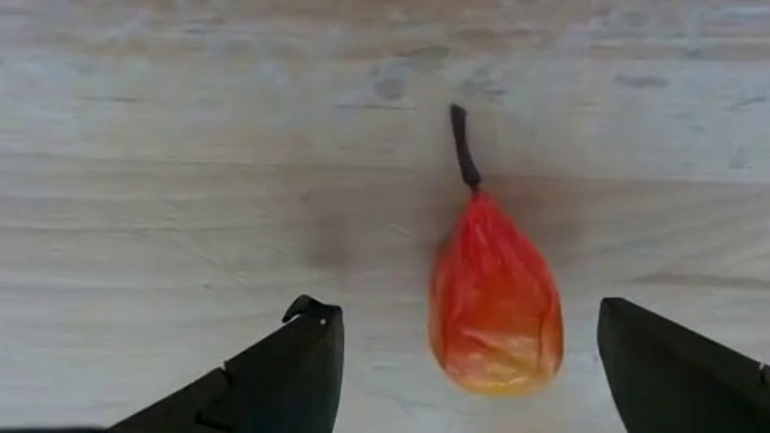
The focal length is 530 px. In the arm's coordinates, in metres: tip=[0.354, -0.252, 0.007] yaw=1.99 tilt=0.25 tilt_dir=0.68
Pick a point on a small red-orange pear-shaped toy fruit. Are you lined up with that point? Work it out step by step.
Small red-orange pear-shaped toy fruit: at (493, 299)
Spot straight below the gripper: (469, 316)
Offset right in the picture ≈ 0.002 m
Offset up in the picture ≈ 0.016 m
Picture right, in the arm's axes = (cos(yaw), sin(yaw)) = (cos(1.99), sin(1.99)) = (-0.407, 0.913)
Picture up, in the arm's axes = (-sin(yaw), cos(yaw)) = (-0.913, -0.407)
Move = offset right × picture right + offset up × picture up = 0.002 × (-0.407, 0.913) + 0.016 × (-0.913, -0.407) = (-0.015, -0.005) m
New position = tip + move = (0.354, -0.252) + (-0.015, -0.005) = (0.339, -0.257) m
Distance to move = √((-0.015)² + (-0.005)²) = 0.016 m
Lined up (within 0.02 m)? 0.016 < 0.02, so yes
